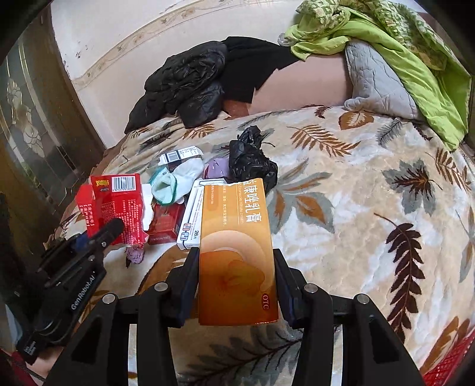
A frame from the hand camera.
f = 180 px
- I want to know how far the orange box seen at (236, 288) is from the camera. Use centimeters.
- 9.8 cm.
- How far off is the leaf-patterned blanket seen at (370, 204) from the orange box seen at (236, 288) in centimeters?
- 22.2 cm.
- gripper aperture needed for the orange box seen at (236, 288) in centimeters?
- 4.5 cm.
